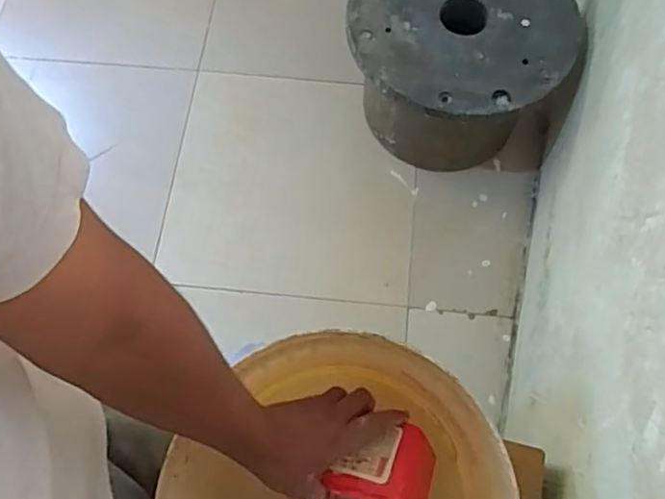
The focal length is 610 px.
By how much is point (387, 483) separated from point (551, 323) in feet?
2.16

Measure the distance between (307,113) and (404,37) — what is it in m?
0.40

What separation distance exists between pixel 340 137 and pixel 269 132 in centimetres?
18.3

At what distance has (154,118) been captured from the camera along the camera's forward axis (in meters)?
1.58

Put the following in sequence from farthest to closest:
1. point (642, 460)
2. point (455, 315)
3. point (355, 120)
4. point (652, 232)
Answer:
point (355, 120) → point (455, 315) → point (652, 232) → point (642, 460)

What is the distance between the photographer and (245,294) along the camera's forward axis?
1.43 meters

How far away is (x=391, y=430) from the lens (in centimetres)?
60.7

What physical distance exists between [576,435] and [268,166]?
96.4 centimetres

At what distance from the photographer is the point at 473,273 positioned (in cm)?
143.7

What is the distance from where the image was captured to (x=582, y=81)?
1264 millimetres

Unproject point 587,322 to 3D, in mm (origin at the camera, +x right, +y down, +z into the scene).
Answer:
(388, 108, 918)

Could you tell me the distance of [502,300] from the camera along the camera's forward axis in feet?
4.62

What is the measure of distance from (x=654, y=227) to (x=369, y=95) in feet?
2.68

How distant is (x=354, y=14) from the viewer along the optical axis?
127.8 cm

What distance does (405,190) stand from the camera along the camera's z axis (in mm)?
1523

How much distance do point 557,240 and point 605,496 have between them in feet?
1.97

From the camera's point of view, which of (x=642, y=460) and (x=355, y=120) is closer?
(x=642, y=460)

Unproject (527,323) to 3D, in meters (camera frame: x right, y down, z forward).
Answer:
(0.407, 0.149, 1.259)

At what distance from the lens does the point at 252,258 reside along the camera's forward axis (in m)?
1.46

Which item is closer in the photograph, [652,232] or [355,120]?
[652,232]

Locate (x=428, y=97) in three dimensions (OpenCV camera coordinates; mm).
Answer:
(199, -311, 1219)

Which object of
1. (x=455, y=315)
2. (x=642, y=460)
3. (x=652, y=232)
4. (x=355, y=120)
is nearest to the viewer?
(x=642, y=460)

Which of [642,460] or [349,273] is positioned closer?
[642,460]
